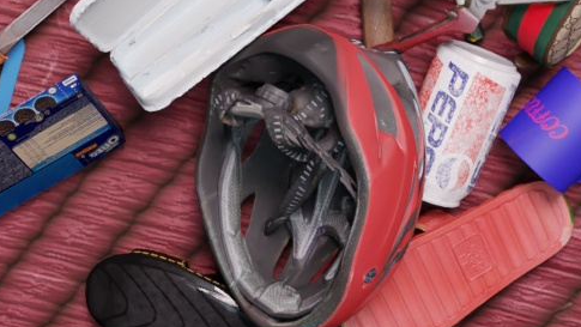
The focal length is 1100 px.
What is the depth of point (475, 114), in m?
0.948
